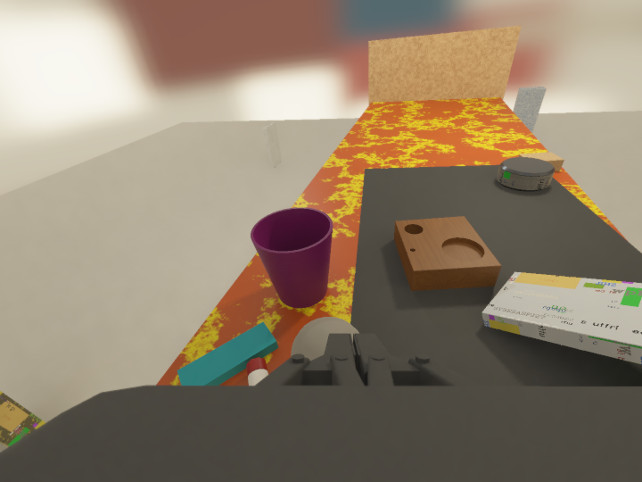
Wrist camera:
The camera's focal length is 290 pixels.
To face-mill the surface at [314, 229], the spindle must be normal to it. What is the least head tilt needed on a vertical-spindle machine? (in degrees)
81
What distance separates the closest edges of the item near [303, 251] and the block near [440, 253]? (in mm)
96
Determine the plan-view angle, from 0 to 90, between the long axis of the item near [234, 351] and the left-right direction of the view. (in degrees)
35
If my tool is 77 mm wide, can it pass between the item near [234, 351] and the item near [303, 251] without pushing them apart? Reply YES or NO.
NO.
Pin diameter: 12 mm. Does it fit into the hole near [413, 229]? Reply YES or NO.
YES.
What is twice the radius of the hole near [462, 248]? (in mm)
48
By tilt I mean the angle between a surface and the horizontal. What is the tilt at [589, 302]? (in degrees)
24
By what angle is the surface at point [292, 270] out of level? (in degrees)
82
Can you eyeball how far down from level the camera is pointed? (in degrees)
35
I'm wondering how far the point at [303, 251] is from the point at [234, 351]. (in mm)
123
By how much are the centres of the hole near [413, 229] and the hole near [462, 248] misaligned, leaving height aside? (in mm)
69
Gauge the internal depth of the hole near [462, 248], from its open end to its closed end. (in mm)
7
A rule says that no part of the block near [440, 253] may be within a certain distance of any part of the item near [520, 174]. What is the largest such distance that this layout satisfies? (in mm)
186
